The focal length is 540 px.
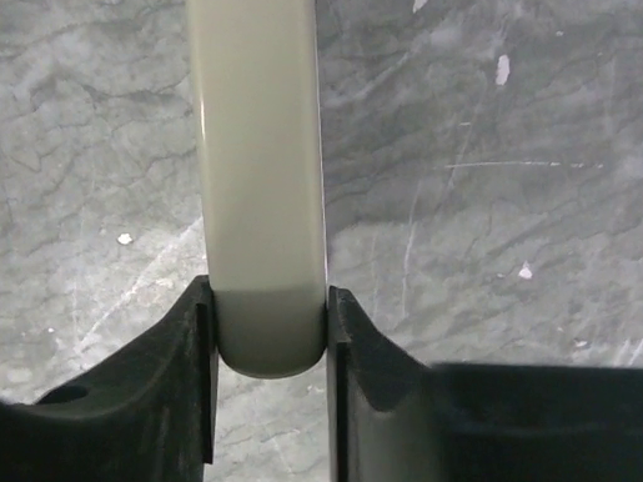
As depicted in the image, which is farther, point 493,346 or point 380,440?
point 493,346

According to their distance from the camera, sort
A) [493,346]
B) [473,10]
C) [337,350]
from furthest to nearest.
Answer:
[493,346] → [473,10] → [337,350]

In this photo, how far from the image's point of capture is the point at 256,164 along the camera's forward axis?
12.1 centimetres

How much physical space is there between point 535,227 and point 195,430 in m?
0.12

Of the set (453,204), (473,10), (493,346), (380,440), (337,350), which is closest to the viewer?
(380,440)

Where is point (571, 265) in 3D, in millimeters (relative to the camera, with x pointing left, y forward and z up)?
(-83, 184, -8)

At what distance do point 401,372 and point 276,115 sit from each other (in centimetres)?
6.3

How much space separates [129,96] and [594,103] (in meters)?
0.14

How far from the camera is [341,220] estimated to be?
0.580ft

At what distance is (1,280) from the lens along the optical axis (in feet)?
0.60

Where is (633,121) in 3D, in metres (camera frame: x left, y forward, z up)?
(-0.094, 0.165, 0.036)

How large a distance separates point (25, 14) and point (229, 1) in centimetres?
7.7

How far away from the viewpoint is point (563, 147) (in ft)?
0.55

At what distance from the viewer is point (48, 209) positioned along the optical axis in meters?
0.17

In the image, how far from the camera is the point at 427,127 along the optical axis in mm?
165

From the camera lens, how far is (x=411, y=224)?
0.583ft

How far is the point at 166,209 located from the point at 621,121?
143 millimetres

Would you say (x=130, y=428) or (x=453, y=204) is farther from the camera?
(x=453, y=204)

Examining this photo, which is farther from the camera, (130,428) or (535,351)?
(535,351)

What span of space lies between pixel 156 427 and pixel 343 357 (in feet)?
0.12

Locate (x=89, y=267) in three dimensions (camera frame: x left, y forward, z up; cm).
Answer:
(8.0, 18.3, -0.9)

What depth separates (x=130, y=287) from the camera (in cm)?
18.6

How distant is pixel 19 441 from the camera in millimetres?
44
